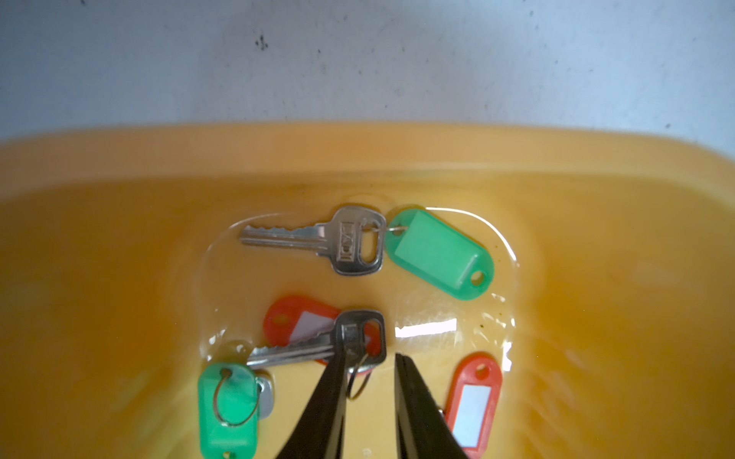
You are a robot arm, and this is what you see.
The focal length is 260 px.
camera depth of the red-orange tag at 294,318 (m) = 0.102
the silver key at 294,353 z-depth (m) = 0.103
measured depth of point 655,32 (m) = 0.099
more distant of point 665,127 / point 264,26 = point 665,127
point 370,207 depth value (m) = 0.097
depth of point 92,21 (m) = 0.081
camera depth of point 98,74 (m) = 0.083
